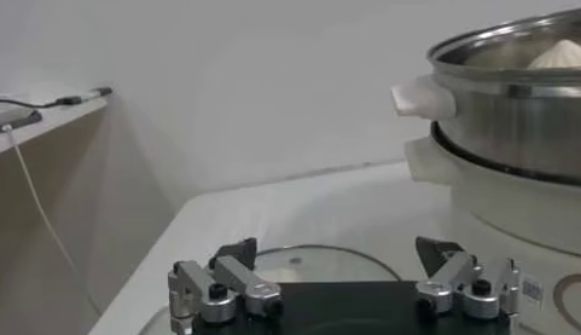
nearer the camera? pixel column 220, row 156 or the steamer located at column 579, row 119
the steamer located at column 579, row 119
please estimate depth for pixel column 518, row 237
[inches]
11.4 in
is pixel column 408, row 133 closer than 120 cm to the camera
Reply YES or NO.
YES
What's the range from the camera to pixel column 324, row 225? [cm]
54.8 cm
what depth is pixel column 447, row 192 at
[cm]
54.6 cm
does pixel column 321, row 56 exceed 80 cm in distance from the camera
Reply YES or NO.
NO
